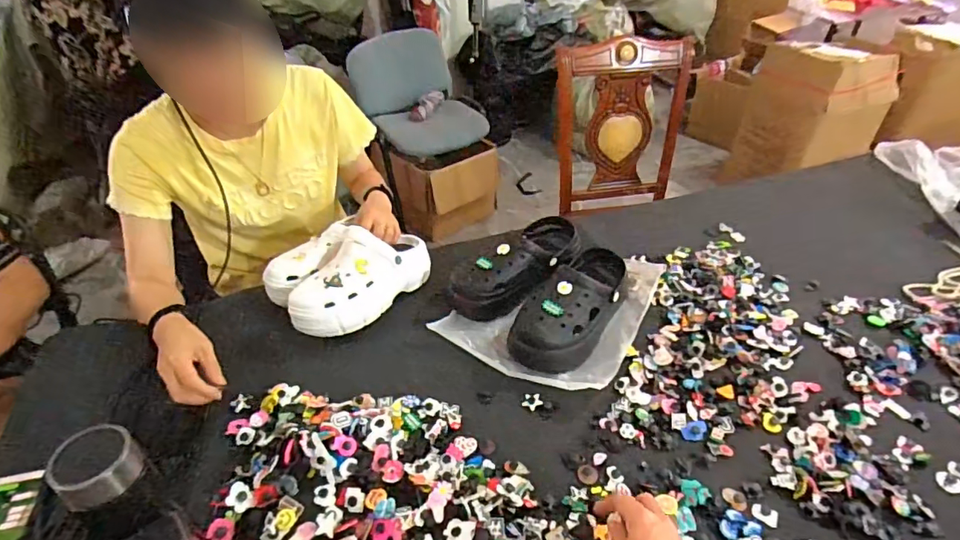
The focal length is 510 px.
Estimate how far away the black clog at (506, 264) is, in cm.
87.6
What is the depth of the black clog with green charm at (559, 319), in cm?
80.1
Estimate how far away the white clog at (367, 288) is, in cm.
82.1
